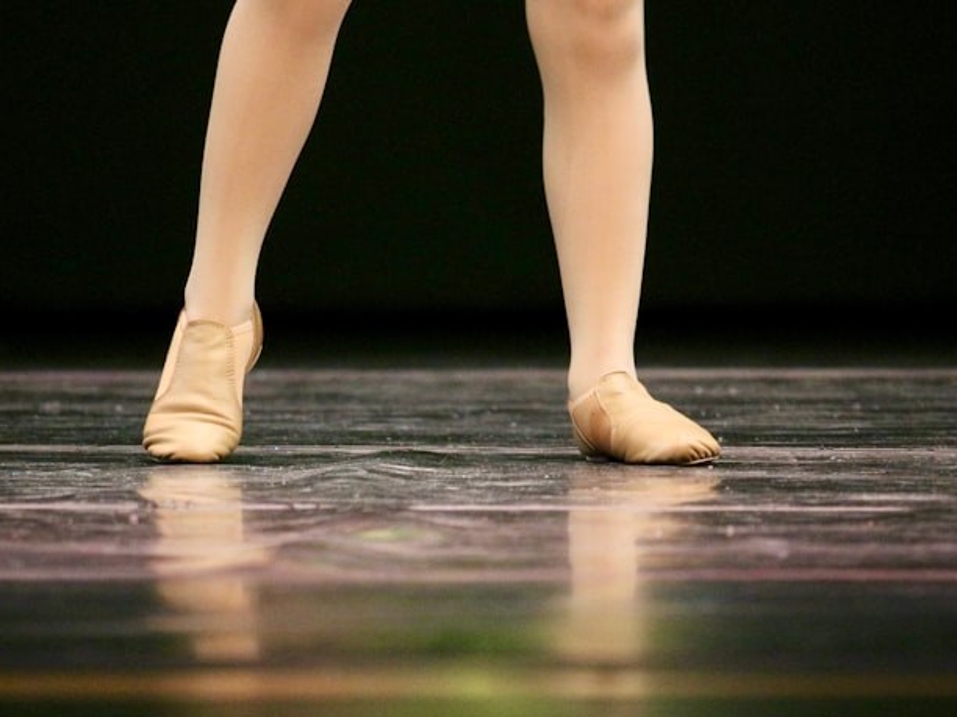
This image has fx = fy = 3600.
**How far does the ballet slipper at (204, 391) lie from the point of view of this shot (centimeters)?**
296.3

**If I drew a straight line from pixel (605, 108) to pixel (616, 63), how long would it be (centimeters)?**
4.3

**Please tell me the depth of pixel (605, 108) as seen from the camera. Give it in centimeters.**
299.4

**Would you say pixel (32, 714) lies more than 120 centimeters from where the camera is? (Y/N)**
Y

